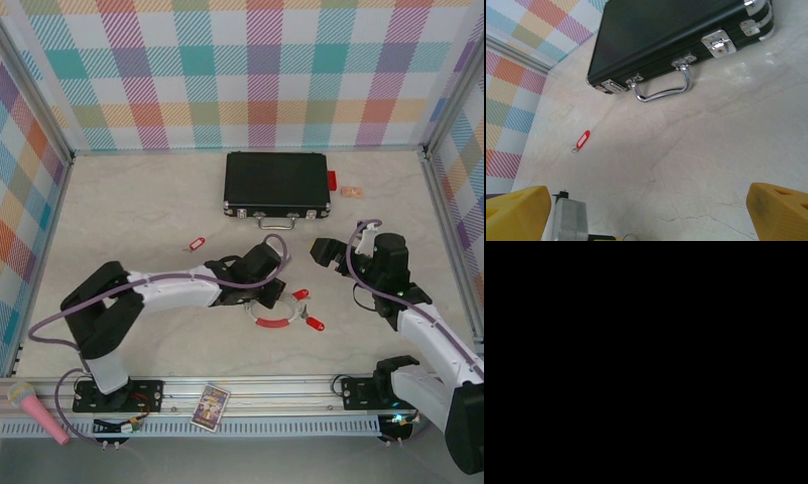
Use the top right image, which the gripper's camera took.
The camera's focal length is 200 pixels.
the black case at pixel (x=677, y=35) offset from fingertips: 4 centimeters right, then 6 centimeters up, then 19 centimeters forward.
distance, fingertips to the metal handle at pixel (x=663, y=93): 22 centimeters.
